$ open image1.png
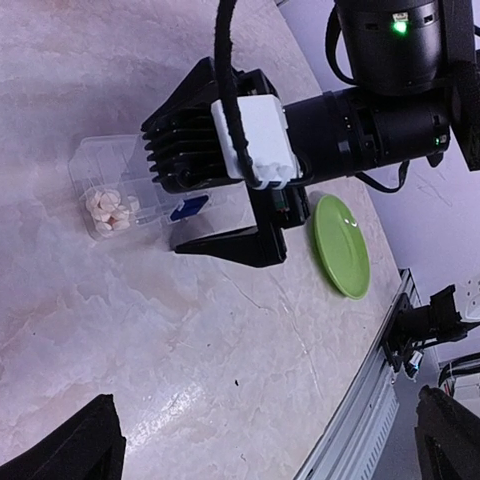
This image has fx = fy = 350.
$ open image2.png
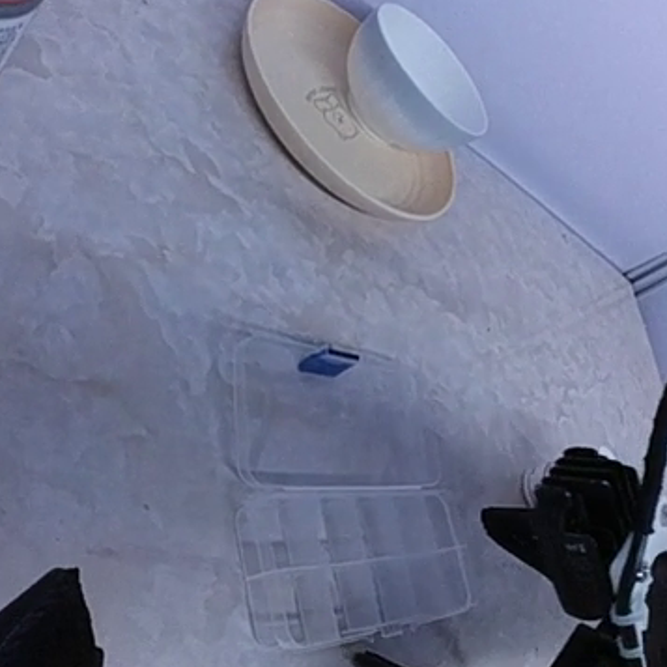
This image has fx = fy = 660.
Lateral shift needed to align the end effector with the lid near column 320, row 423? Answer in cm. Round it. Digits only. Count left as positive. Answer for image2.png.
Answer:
+2
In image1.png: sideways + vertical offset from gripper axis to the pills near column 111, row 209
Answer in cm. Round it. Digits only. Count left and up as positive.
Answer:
[+10, +1]
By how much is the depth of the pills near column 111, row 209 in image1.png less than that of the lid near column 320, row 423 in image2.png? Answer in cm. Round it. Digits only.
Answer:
11
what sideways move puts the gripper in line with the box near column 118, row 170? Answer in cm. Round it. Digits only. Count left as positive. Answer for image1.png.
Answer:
+11
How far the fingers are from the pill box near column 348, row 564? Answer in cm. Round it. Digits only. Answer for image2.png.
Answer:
21
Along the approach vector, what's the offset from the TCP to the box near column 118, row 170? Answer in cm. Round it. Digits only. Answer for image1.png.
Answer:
18
